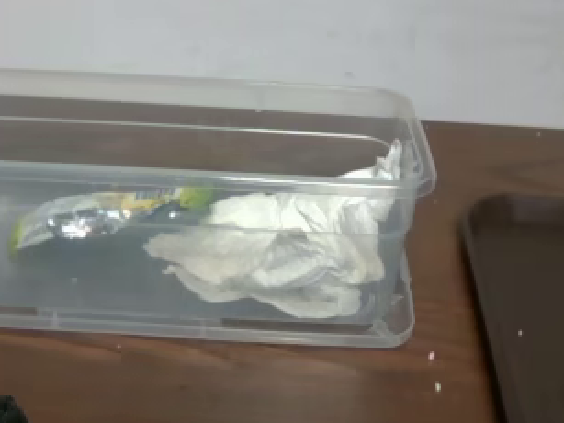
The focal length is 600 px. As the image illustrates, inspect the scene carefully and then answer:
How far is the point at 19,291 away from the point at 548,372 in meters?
0.298

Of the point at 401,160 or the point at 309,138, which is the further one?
the point at 309,138

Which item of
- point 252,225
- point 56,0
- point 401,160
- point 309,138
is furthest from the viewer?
point 56,0

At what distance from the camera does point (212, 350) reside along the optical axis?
334mm

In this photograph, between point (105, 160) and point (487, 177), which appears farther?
point (487, 177)

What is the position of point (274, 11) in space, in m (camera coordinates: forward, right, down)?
(0.573, -0.007, -0.191)

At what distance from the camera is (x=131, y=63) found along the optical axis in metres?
0.611

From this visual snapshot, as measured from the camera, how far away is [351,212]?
1.009 ft

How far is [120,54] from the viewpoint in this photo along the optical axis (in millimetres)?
607

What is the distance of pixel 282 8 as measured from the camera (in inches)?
22.48

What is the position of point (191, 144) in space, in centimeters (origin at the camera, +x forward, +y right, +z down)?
(41.5, -6.2, -4.6)

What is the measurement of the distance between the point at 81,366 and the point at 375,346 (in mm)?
160

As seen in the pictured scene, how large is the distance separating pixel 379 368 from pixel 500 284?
0.117 m

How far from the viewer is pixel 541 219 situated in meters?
0.455

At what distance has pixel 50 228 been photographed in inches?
12.63

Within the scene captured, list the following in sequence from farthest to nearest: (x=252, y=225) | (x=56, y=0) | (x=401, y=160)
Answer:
(x=56, y=0)
(x=401, y=160)
(x=252, y=225)

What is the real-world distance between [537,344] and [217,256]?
7.53 inches

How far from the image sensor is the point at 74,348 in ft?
1.089

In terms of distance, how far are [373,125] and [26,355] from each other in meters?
0.251

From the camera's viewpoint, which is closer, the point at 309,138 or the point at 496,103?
the point at 309,138

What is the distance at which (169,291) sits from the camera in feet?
1.126

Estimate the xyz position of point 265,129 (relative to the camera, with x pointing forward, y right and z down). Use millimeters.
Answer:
(408, -11, -56)

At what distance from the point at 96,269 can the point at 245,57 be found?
1.081ft
